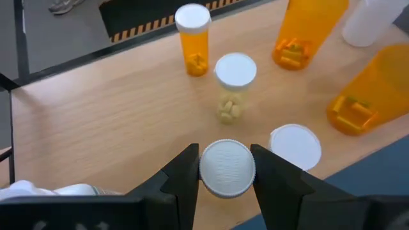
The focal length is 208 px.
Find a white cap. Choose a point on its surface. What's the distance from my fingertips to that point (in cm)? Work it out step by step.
Where the fingertips would meet: at (225, 153), depth: about 11.0 cm
White cap: at (295, 146), depth: about 10.8 cm
Forward = object depth - fingertip depth = 10.8 - 11.0 = -0.2 cm
Right of the fingertips: about 3.7 cm
Down from the fingertips: about -0.4 cm
Total distance = sqrt(forward^2 + right^2 + down^2) = sqrt((-0.2)^2 + 3.7^2 + (-0.4)^2) = 3.7 cm
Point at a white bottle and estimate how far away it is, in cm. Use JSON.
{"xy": [227, 168], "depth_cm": 9.3}
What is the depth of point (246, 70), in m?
0.13
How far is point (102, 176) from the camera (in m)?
0.16
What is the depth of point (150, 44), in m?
0.22
